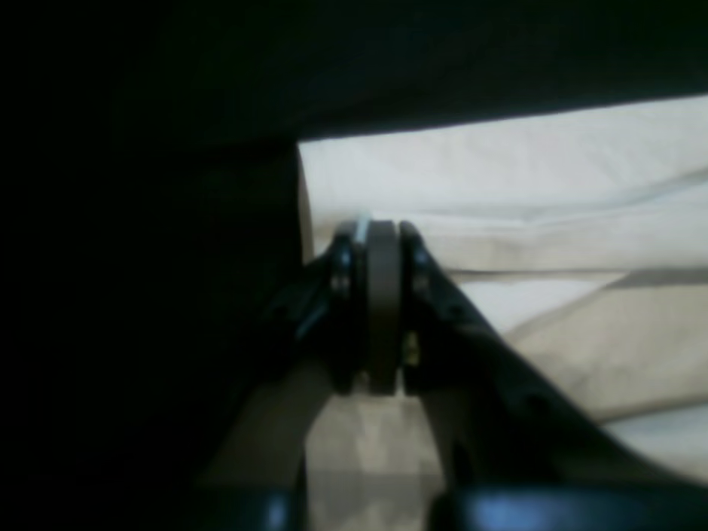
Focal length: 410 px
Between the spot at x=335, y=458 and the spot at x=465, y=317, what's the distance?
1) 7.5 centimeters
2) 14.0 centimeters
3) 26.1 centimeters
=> 2) 14.0 centimeters
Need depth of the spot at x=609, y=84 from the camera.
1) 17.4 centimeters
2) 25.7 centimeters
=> 1) 17.4 centimeters
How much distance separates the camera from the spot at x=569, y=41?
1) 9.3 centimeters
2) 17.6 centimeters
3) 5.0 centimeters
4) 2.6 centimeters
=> 2) 17.6 centimeters
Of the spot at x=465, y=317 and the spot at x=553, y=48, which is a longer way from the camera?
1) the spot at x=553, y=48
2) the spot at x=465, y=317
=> 1) the spot at x=553, y=48
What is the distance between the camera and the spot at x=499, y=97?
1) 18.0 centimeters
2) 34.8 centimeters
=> 1) 18.0 centimeters
